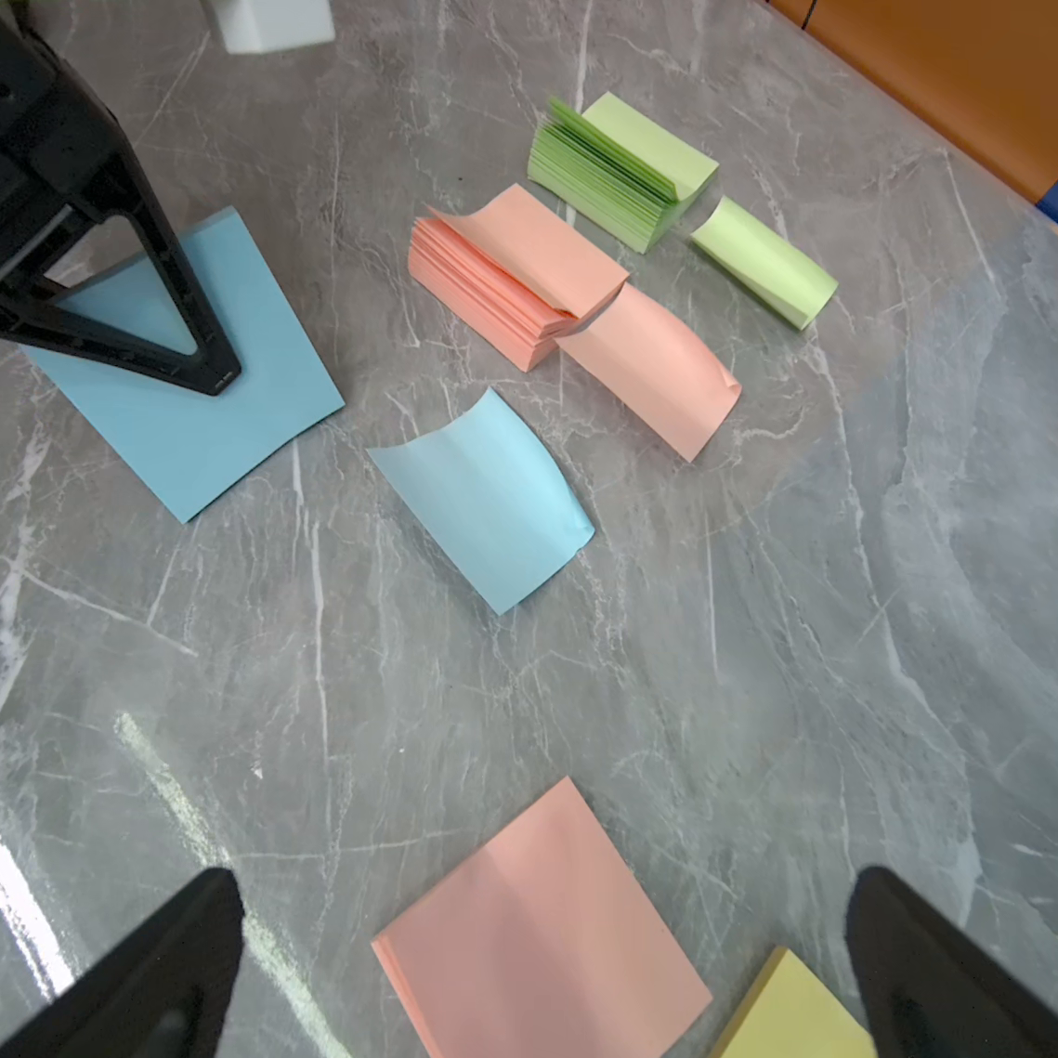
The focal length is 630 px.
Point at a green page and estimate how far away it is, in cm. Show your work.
Location: (767, 260)
Edges: (707, 219), (822, 309)
Apparent span = sqrt((822 - 707)**2 + (309 - 219)**2) = 146 px
Physical span ~ 7.3 cm
Depth = focal length * physical span / apparent span = 630 * 7.3 / 146 = 31.5 cm
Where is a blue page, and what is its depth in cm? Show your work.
Location: (485, 498)
Edges: (439, 429), (552, 575)
Apparent span = sqrt((552 - 439)**2 + (575 - 429)**2) = 185 px
Physical span ~ 7.6 cm
Depth = focal length * physical span / apparent span = 630 * 7.6 / 185 = 25.9 cm
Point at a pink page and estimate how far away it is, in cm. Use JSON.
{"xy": [653, 372], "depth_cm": 29.6}
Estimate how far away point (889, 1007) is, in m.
0.09
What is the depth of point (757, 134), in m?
0.37
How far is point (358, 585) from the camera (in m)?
0.24
